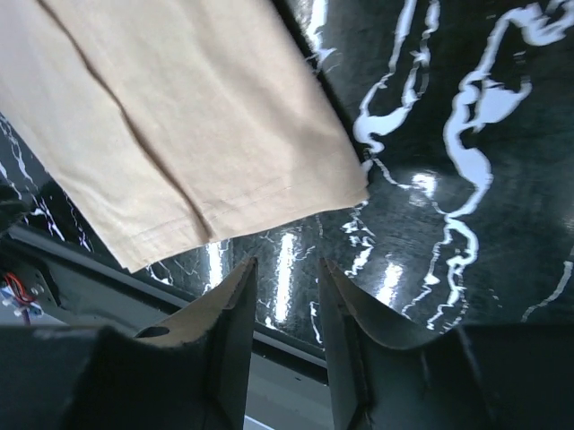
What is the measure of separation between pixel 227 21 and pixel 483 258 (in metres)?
0.168

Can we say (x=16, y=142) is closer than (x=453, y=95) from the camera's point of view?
No

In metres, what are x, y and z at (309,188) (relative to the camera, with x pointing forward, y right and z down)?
(0.189, 0.010, -0.016)

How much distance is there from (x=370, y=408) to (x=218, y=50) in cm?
16.4

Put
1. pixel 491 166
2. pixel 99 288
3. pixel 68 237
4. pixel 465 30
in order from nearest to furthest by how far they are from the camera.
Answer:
pixel 465 30 → pixel 491 166 → pixel 68 237 → pixel 99 288

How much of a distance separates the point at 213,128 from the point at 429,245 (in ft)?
0.433

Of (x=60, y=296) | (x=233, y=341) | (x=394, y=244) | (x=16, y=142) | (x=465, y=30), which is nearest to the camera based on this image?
(x=233, y=341)

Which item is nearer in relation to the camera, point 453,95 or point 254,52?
point 453,95

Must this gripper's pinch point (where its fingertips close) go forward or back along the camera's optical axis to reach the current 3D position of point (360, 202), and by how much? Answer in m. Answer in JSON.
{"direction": "forward", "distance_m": 0.037}

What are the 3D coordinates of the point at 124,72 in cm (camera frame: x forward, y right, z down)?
(19.8, -9.5, -8.4)

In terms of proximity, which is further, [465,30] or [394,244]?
[394,244]

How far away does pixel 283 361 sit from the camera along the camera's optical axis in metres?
0.304

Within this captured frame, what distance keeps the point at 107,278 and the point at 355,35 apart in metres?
0.331

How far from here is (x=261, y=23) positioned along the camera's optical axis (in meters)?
0.154

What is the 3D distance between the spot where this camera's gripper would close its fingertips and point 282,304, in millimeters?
119

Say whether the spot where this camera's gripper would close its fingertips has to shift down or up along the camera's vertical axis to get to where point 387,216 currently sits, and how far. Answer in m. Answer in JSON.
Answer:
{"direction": "up", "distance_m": 0.021}

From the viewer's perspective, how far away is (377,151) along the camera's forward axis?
16.8cm

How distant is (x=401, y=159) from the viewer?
0.542 ft

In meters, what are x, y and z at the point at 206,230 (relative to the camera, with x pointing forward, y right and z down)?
(0.241, -0.057, 0.008)

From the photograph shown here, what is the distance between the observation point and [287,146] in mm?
181

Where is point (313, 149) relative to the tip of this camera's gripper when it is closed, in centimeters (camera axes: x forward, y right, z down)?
(2.7, 1.3, -5.4)

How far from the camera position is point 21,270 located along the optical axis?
1.331 feet

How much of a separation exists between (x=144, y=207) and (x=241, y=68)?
0.443ft

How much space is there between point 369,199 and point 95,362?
0.162m

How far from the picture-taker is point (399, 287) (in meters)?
0.207

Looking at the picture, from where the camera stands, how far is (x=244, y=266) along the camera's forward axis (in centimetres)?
13.0

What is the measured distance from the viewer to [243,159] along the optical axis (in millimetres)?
197
